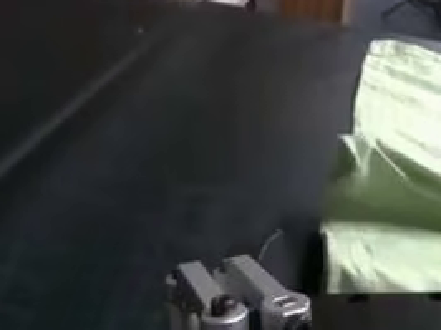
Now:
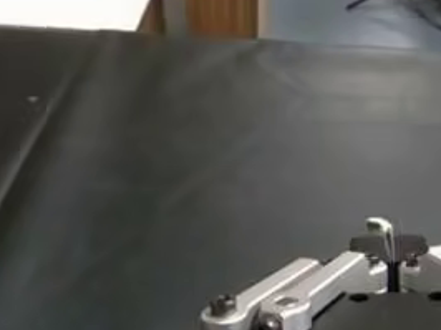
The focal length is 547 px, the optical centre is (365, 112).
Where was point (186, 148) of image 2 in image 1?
[267, 79]
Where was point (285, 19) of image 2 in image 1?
hidden
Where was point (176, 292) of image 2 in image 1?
[245, 166]
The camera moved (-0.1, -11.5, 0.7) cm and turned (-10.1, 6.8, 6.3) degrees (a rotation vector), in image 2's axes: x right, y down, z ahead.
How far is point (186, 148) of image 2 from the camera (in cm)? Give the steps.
Match in image 1: (267, 79)
Lens distortion: small
Without the rotation = (267, 79) rotated by (10.1, -6.8, -6.3) degrees = (186, -7)
Parallax in y = -7 − 148 = -155 px
Pixels from centre = -7 − 112 = -119 px
Depth = (focal length × move down − pixels from centre × move ahead) / parallax = (547 × (-11.5) − (-119) × 0.7) / (-155) = (-6290.5 − (-83.3)) / (-155) = -6207.2 / (-155) = 40.0 cm
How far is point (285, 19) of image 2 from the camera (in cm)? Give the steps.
Match in image 1: hidden, so can't triangulate
Depth ≈ 231.7 cm
